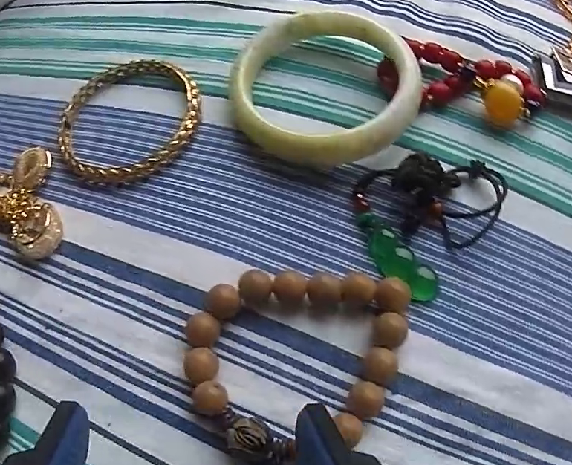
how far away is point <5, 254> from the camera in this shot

about 5.7 in

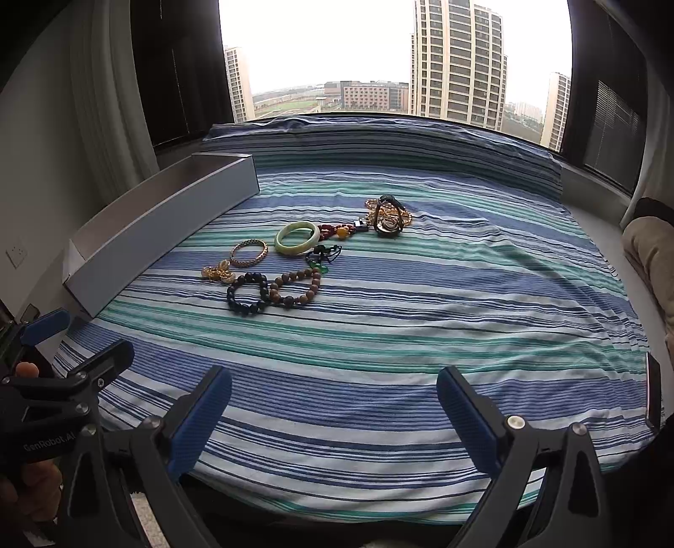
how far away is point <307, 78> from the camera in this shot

about 26.2 in

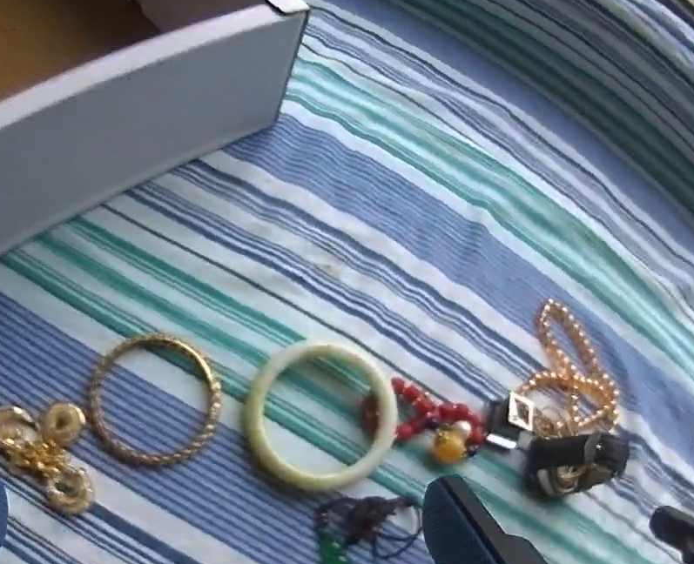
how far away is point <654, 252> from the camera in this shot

about 17.2 in

